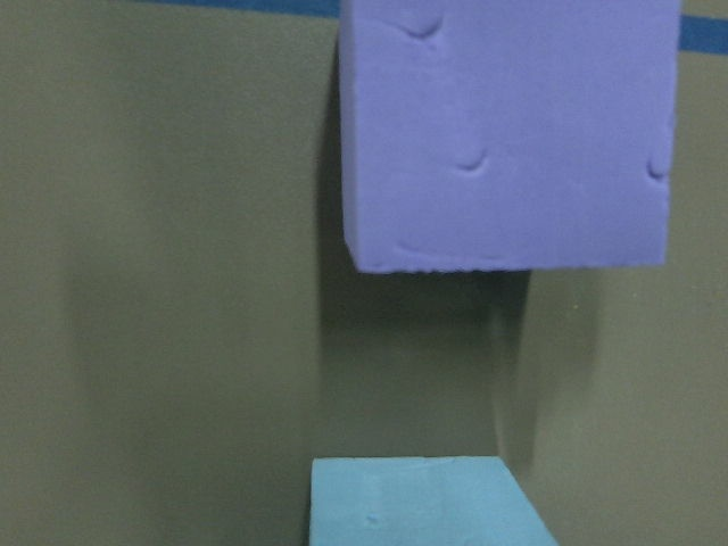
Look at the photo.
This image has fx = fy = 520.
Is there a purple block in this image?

Yes

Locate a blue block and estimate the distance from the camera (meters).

[421, 501], 0.144 metres

